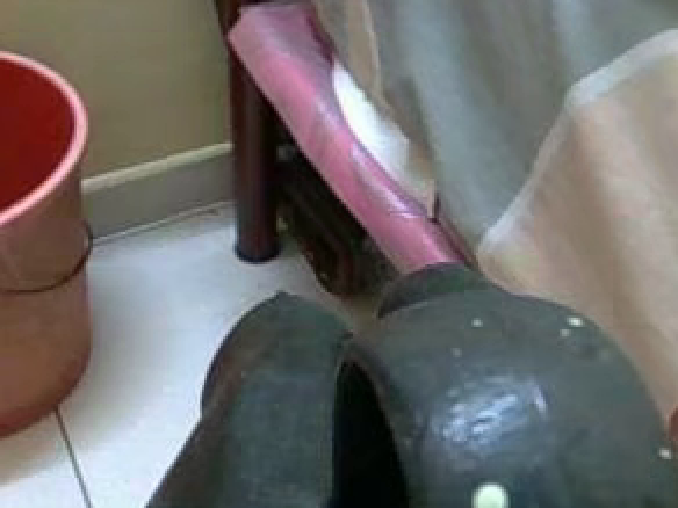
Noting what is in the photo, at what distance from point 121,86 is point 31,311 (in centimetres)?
26.7

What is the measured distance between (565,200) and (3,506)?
0.594 m

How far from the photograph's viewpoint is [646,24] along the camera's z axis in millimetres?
420

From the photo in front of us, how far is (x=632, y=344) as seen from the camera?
1.512 feet

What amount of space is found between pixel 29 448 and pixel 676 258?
651 millimetres

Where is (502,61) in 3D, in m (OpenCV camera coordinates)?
(0.088, -0.103, 0.511)

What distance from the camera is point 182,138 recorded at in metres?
1.018

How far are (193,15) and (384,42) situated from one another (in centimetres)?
34.7

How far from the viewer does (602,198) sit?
457mm

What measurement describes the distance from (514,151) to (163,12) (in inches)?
19.47

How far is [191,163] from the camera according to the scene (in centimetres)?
103.8

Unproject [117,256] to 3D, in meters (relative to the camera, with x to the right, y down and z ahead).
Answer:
(-0.243, 0.002, 1.033)

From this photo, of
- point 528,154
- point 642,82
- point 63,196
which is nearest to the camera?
point 642,82

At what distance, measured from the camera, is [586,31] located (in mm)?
447

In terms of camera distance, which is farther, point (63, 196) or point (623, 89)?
point (63, 196)

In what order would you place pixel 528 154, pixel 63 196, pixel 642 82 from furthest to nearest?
pixel 63 196 > pixel 528 154 > pixel 642 82

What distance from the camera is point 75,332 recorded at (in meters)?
0.869

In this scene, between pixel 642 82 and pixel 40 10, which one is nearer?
pixel 642 82

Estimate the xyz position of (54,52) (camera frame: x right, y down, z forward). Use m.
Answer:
(-0.266, -0.189, 0.882)

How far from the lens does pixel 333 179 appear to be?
674 mm

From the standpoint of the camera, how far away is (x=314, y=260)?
1005 millimetres

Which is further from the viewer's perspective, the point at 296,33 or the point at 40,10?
the point at 40,10

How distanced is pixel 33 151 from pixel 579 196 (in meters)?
0.546
